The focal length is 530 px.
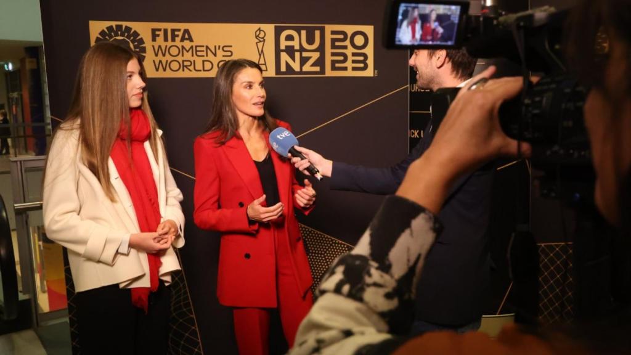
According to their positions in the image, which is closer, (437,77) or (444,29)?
(444,29)

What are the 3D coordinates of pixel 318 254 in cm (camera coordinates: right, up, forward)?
(2, -49, 335)

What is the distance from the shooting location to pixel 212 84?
3.04 m

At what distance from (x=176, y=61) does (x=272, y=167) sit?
0.91 m

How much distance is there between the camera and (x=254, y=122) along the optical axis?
2627 millimetres

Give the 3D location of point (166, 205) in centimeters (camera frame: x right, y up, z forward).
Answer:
(-67, -13, 237)

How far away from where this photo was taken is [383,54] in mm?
3350

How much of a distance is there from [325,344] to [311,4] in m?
2.86

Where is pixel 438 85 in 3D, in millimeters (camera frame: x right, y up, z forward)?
(488, 366, 2098)

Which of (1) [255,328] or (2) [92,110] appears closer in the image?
(2) [92,110]

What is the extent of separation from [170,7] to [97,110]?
3.39 ft

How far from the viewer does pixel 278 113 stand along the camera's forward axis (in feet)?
10.5

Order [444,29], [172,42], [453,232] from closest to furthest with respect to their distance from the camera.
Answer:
[444,29], [453,232], [172,42]

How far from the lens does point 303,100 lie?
3.23 metres

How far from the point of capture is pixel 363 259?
0.61 m

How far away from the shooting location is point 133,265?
6.89 ft

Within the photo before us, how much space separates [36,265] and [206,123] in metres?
1.36

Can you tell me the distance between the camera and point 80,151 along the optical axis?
210 cm

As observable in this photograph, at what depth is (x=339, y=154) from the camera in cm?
333

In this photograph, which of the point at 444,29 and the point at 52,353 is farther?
the point at 52,353

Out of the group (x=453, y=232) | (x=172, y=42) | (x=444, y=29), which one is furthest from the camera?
(x=172, y=42)

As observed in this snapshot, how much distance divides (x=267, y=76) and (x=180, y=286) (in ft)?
4.38

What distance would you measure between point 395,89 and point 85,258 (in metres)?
2.11
